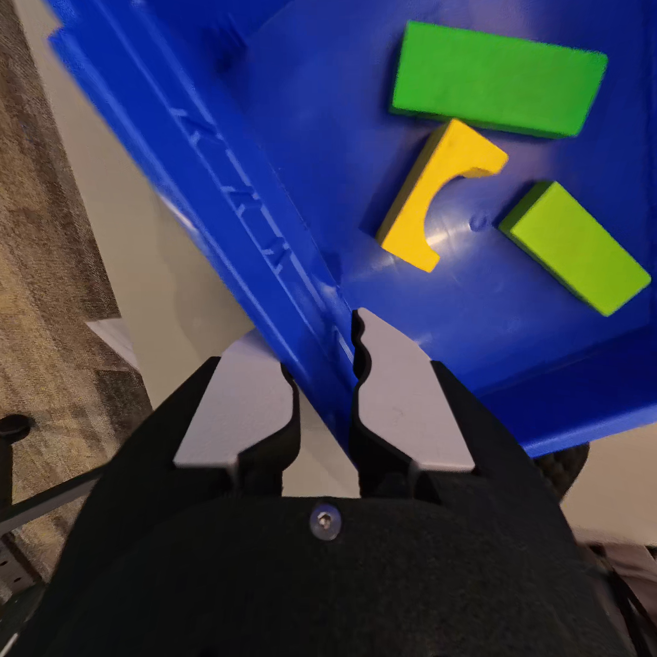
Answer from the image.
Report the depth value at the beige tabletop @ (142, 248). Answer in a sentence.
From where the picture was taken, the beige tabletop @ (142, 248) is about 17.6 cm away.
Tell me how far into the scene the dark green rectangular block @ (494, 76) sits, measured from the camera. Answer in a sentence.
In camera coordinates, the dark green rectangular block @ (494, 76) has a depth of 12.0 cm.
nearer the camera? the lime green rectangular block @ (576, 248) or the blue plastic bin @ (220, 170)
Answer in a sentence.
Between the blue plastic bin @ (220, 170) and the lime green rectangular block @ (576, 248), the nearer to the camera turns out to be the blue plastic bin.
Estimate the distance from the camera to the yellow wooden arch block @ (419, 199). Answer in a sentence.
The estimated depth of the yellow wooden arch block @ (419, 199) from the camera is 13.4 cm.
Which is closer to where the photo was taken from, the spot at pixel (312, 303) or the spot at pixel (10, 187)? Answer in a sentence.
Checking the spot at pixel (312, 303) against the spot at pixel (10, 187), the one with less depth is the spot at pixel (312, 303).
